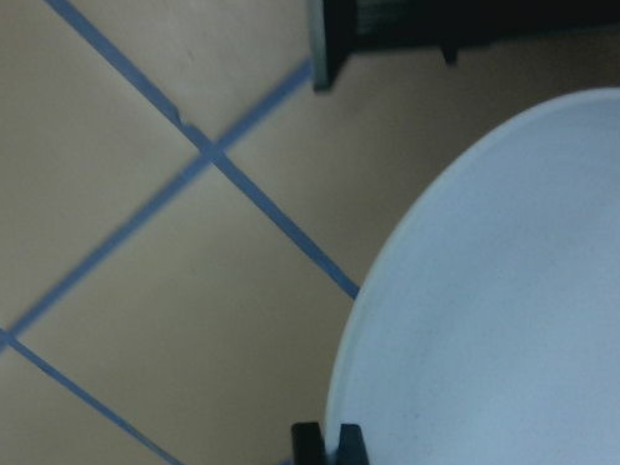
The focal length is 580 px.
pixel (278,306) camera range: 399 mm
pixel (103,68) camera range: 337 mm
pixel (128,120) camera range: 349 mm
